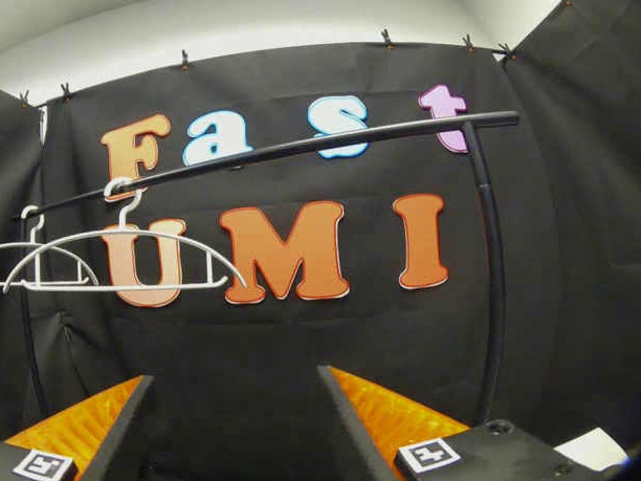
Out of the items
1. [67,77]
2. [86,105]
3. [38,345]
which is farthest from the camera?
[67,77]

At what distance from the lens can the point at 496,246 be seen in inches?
13.33

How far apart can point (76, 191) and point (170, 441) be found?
119.6 cm

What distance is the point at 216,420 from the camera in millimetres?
971

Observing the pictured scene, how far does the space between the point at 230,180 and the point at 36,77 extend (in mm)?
1877

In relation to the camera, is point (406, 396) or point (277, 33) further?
point (277, 33)

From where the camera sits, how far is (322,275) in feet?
3.288

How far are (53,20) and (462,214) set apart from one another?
2812 millimetres

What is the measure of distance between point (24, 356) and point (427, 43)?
2.079 metres

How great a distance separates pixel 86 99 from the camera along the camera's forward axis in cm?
107.1

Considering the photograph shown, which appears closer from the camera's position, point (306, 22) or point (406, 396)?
point (406, 396)

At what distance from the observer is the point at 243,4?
1.542 meters

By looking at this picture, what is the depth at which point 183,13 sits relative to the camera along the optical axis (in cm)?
150.4

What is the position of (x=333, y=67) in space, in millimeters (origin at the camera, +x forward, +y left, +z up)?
(1096, -90, 713)

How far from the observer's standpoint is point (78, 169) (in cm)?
103.5

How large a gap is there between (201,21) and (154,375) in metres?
2.107

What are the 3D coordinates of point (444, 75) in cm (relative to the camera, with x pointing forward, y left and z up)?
(110.5, -53.2, 69.4)

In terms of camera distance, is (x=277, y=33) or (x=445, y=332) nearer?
(x=445, y=332)

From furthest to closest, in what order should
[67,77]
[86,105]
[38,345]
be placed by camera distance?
1. [67,77]
2. [86,105]
3. [38,345]

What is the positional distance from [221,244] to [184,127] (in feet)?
1.654

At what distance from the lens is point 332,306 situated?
996 mm

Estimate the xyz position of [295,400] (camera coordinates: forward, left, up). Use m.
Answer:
(0.961, 0.046, -0.576)

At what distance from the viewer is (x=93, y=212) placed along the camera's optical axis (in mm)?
1041
